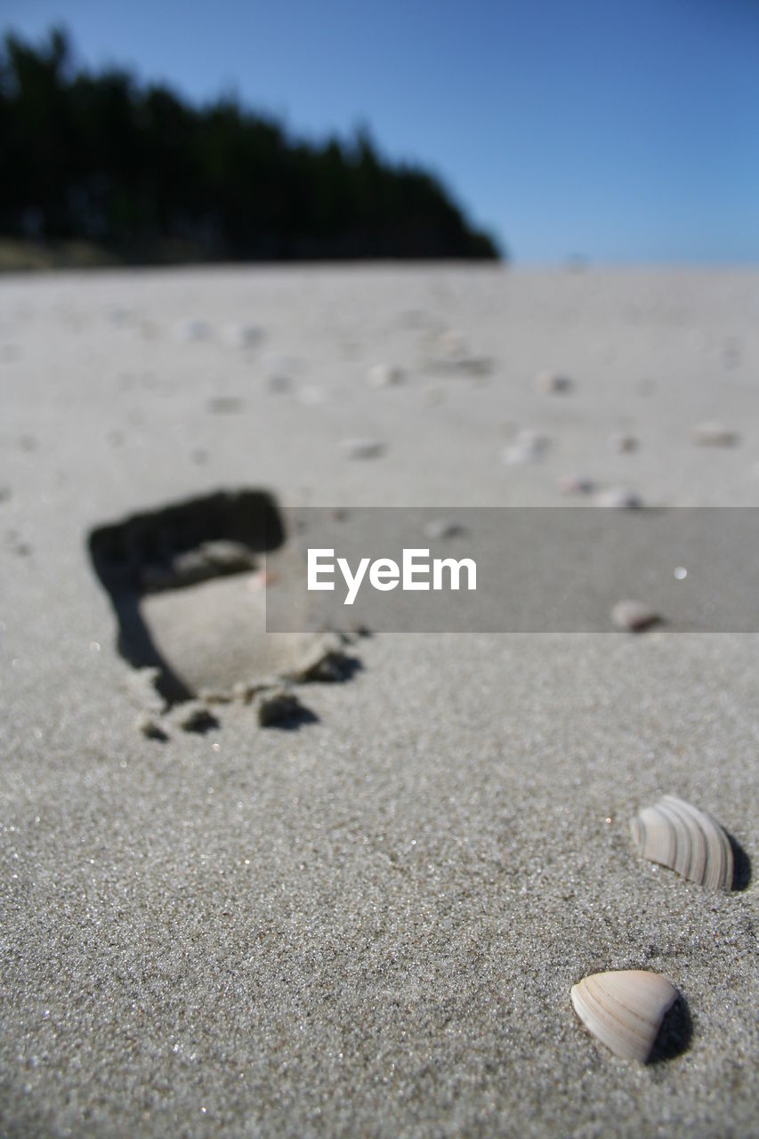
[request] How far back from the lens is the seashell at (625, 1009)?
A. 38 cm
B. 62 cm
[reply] A.
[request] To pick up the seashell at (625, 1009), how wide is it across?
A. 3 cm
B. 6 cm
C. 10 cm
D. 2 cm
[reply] A.
